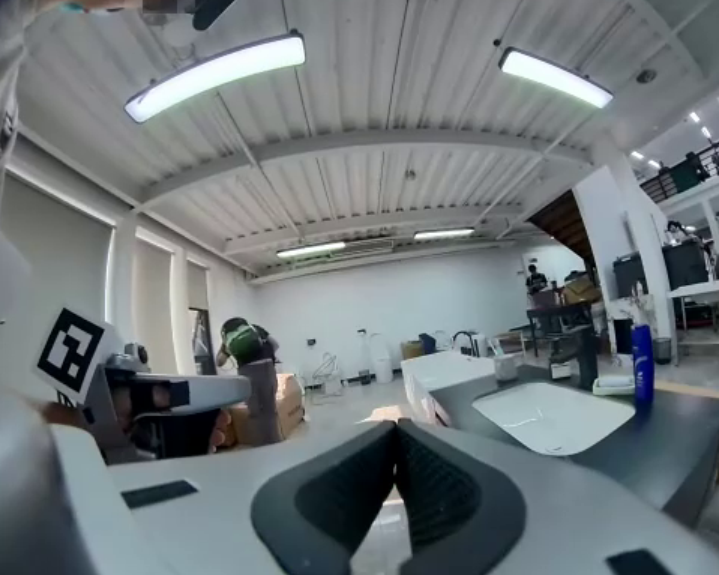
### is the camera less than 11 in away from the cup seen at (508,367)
No

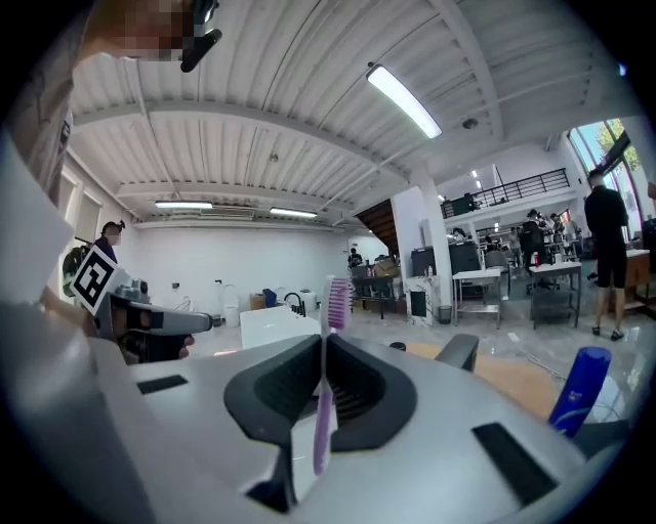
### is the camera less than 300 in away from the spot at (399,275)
Yes

